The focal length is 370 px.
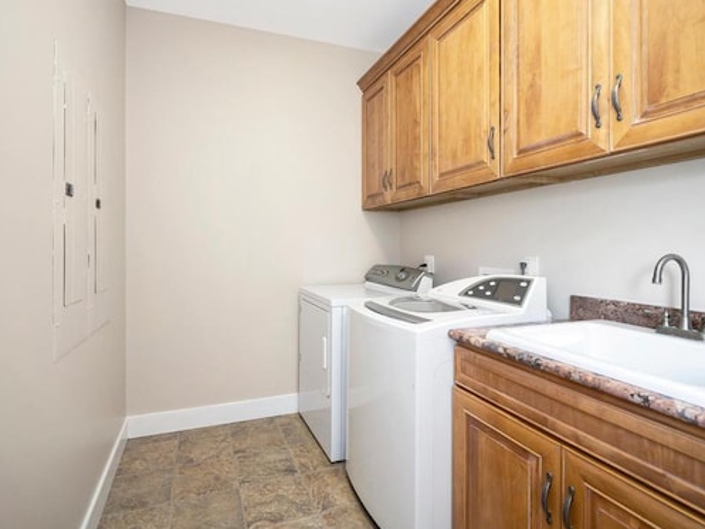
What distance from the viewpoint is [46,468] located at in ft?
3.44

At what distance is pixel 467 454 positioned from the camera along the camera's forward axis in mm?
1312

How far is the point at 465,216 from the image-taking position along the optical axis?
7.31 feet

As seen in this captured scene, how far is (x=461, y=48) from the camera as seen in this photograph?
1.67 meters

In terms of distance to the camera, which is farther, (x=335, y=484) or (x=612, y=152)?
(x=335, y=484)

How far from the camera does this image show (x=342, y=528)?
5.21ft

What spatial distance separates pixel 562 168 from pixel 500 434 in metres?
0.95

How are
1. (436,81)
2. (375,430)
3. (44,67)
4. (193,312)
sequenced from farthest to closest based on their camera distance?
(193,312) → (436,81) → (375,430) → (44,67)

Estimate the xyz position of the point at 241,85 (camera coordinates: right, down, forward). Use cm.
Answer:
(-77, -123, 244)

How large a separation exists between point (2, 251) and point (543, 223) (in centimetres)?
196

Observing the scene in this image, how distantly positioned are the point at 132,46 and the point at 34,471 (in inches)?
92.1

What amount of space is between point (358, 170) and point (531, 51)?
5.18 feet

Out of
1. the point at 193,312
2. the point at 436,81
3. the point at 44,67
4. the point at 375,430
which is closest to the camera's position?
the point at 44,67

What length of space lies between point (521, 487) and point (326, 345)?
1173mm

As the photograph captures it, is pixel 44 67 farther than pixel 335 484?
No

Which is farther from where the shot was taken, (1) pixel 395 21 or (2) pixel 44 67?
(1) pixel 395 21

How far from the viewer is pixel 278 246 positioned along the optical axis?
260 centimetres

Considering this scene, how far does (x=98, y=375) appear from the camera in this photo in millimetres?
1621

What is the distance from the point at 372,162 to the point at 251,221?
96 centimetres

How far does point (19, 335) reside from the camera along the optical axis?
896 millimetres

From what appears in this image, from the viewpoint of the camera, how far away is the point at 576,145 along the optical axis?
1.22 metres

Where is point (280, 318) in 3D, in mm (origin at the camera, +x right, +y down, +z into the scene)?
(-532, 386, 2616)

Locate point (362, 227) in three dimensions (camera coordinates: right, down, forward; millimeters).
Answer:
(65, -290, 2836)
